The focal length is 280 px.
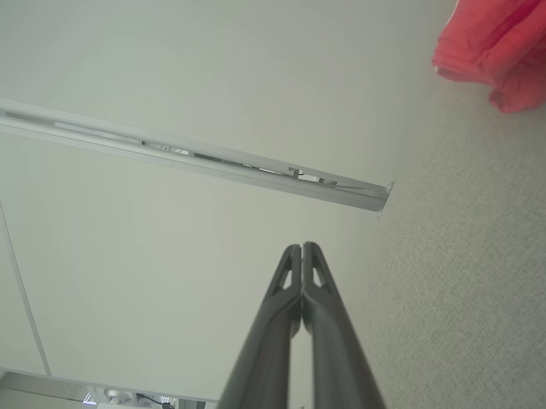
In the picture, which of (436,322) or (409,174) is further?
(409,174)

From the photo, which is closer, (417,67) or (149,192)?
(417,67)

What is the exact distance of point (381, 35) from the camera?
1.931 feet

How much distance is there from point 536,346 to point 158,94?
0.735m

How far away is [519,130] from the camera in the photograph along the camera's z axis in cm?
17.4

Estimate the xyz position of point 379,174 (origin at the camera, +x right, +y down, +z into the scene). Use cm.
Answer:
(26.8, -7.6, 69.4)

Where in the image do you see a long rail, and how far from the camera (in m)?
[192, 157], 0.711 m

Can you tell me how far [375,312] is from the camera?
1.043ft

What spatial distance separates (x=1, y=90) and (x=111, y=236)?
401 millimetres

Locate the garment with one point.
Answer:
[533, 45]

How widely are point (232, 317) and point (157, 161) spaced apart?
1.646ft

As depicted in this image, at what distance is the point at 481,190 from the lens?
0.638ft

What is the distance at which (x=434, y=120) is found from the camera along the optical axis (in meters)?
0.300

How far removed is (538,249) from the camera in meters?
0.140

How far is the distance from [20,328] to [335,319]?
4.063 ft

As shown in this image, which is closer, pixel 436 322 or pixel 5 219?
pixel 436 322

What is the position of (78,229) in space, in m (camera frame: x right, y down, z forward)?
(-0.517, 0.068, 0.789)

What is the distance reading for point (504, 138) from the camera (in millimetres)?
186

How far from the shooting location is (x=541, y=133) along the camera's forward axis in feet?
0.512
